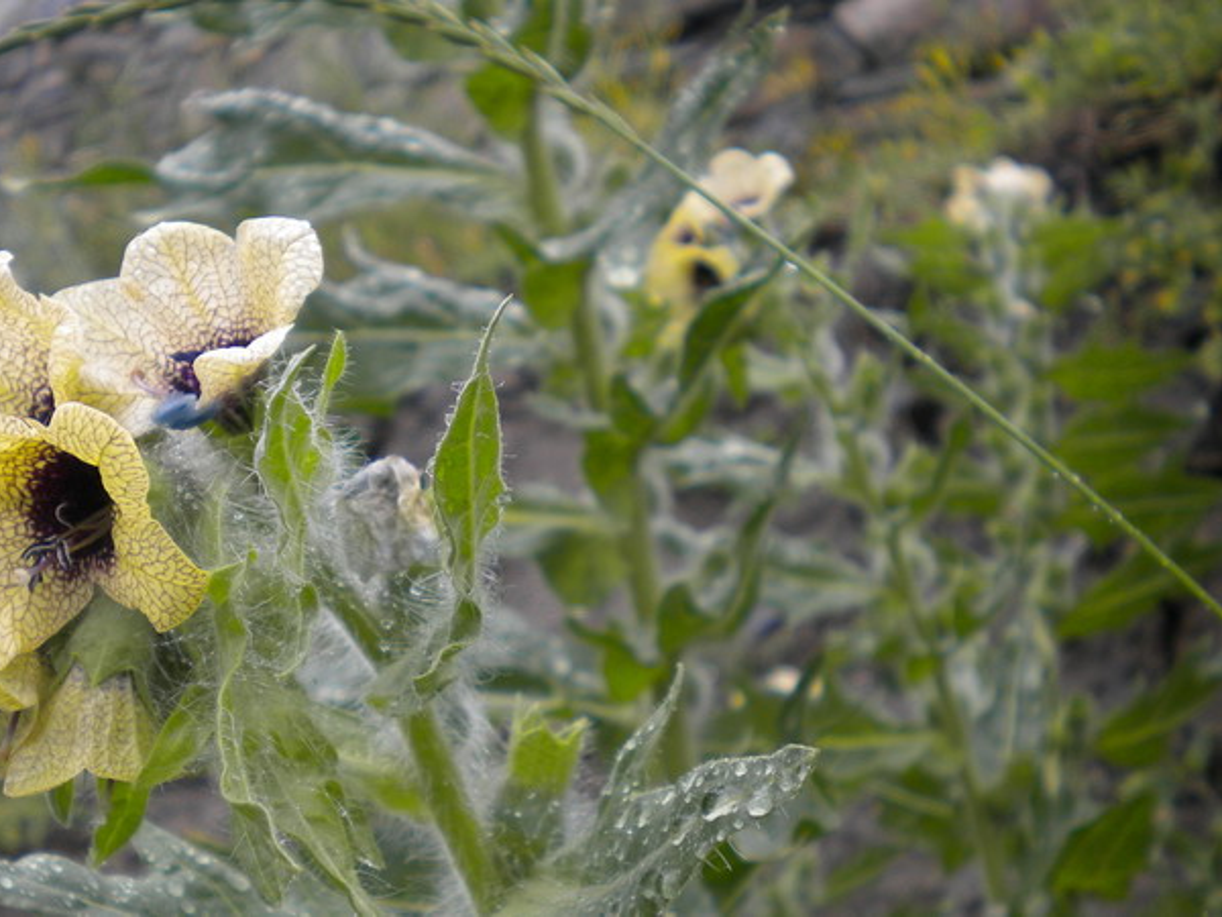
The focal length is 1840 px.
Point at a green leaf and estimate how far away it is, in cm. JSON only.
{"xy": [318, 164], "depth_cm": 41.1}
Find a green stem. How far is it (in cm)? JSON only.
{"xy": [952, 726], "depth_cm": 43.8}
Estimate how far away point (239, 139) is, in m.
0.408
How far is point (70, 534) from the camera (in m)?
0.265
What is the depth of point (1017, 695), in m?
0.453
